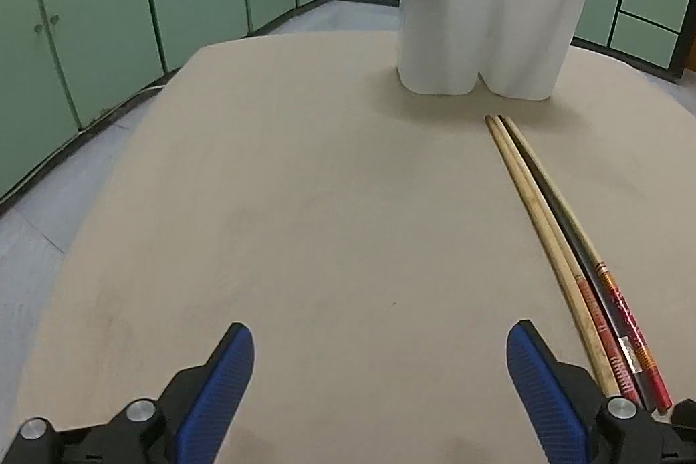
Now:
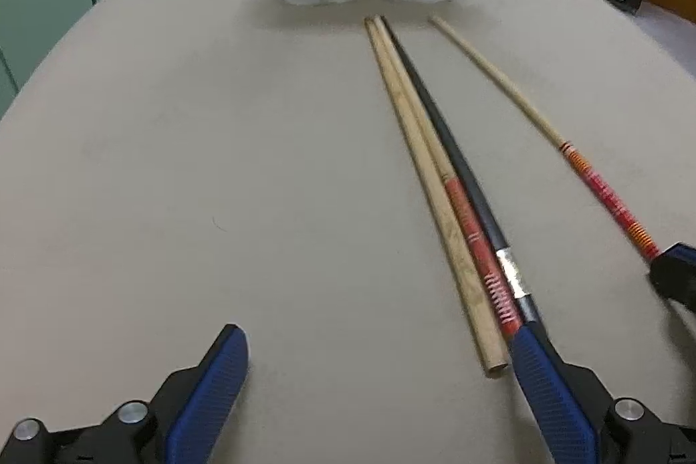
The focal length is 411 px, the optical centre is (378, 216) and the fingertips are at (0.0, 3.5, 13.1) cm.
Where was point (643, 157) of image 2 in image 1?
out of view
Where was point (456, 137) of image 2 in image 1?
[579, 242]
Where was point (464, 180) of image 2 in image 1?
[591, 281]
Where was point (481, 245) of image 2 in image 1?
[608, 334]
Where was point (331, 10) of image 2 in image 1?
[448, 102]
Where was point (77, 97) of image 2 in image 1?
[213, 163]
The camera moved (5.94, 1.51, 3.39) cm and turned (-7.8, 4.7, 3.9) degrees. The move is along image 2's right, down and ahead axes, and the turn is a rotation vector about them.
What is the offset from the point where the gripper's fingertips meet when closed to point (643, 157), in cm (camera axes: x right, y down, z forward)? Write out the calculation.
Match in image 1: out of view, so can't triangulate
Depth by eye ≈ 19.2 cm
Right of the camera ≈ 14.7 cm
Down from the camera ≈ -3.3 cm
From the fingertips = (right, down, depth) − fingertips = (14.7, -3.3, 19.2) − (0.0, 3.5, 13.1) = (14.7, -6.8, 6.1) cm
Is that point where the fingertips would close? no
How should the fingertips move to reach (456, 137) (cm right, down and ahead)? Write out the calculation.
Match in image 1: (579, 242)
Lens distortion: too large to triangulate
Depth by eye ≈ 18.9 cm
Right of the camera ≈ 3.7 cm
Down from the camera ≈ -3.8 cm
From the fingertips = (right, down, depth) − fingertips = (3.7, -3.8, 18.9) − (0.0, 3.5, 13.1) = (3.7, -7.3, 5.8) cm
Is that point where the fingertips would close? no
